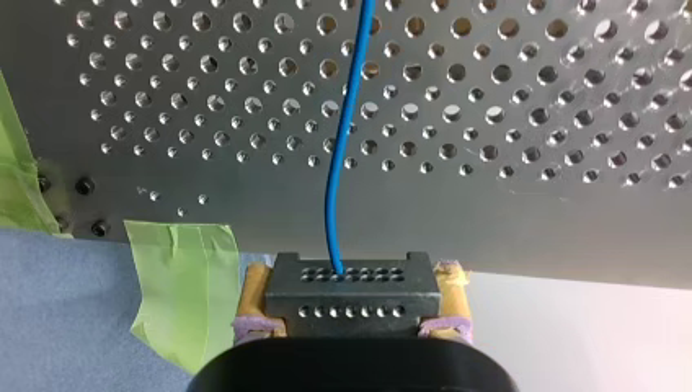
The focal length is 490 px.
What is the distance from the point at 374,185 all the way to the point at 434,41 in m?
0.081

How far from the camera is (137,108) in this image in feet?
0.858

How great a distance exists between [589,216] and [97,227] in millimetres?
285

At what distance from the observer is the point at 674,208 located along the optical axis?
0.245m

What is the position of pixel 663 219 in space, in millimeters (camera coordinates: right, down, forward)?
(159, 5, 249)

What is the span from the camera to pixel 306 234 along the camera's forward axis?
29.0cm

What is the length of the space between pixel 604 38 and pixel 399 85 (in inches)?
3.50

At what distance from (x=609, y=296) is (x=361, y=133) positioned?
17.0cm

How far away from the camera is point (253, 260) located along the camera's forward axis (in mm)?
309

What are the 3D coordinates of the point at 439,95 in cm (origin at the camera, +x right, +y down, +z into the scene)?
(4.4, -5.4, 23.3)

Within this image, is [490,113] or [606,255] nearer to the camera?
[490,113]

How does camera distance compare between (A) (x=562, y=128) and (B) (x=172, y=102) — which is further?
(B) (x=172, y=102)

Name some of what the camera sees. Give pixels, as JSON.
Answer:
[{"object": "black connector", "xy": [351, 298]}, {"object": "blue cable", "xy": [330, 188]}]

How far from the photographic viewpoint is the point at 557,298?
0.288 metres

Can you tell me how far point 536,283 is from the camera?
285 mm

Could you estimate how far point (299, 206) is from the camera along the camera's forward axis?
280 millimetres

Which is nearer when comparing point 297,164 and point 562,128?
point 562,128

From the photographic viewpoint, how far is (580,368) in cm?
31.6
